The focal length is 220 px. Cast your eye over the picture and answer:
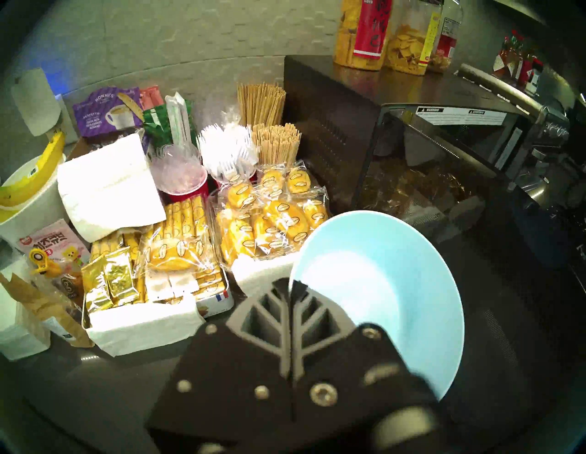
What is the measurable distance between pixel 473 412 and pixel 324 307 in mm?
315

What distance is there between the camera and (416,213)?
0.25 metres

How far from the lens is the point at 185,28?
362mm

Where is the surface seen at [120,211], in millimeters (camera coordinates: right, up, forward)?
(-290, 23, 346)

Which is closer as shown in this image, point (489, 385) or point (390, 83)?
point (489, 385)

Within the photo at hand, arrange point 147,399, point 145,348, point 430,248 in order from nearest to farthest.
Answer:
point 430,248, point 147,399, point 145,348

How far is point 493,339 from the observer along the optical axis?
18.4cm

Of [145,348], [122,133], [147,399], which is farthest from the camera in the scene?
[122,133]

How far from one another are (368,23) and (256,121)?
30.1cm

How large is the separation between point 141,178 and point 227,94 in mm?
282

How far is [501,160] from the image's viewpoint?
43.6cm

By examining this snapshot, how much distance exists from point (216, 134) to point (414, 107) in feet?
1.11

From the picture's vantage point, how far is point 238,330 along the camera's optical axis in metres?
0.08

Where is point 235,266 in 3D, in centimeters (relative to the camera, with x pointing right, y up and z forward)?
(-7.7, -5.8, 30.6)

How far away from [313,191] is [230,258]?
7.44 inches

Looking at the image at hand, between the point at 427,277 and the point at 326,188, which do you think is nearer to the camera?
the point at 427,277

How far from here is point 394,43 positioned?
0.38 metres

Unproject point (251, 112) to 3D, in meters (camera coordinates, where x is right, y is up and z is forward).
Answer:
(-0.095, 0.267, 0.508)

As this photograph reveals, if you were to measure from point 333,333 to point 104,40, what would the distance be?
594 millimetres

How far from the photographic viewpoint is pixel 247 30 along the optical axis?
40.8 cm

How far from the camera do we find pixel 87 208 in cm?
32.4

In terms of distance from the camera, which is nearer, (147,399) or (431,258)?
(431,258)

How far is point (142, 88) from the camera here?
0.41 m
